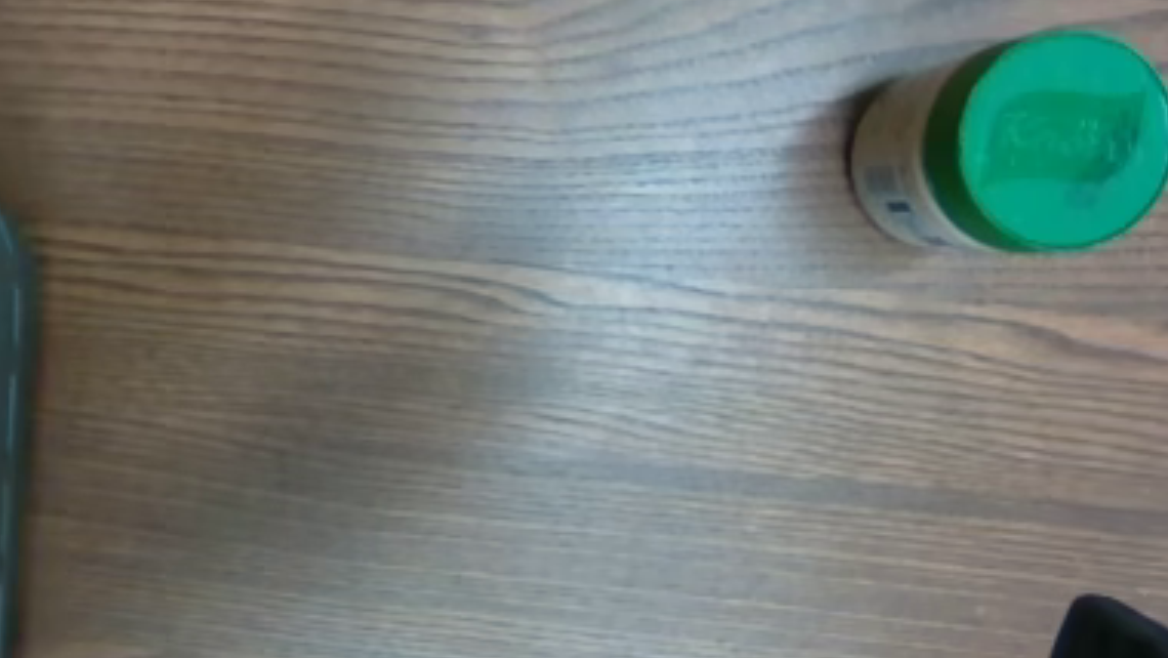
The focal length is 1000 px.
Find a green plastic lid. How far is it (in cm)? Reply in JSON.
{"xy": [1052, 127], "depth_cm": 29.3}
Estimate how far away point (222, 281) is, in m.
0.38
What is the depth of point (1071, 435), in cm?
38.6
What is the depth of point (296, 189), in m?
0.38
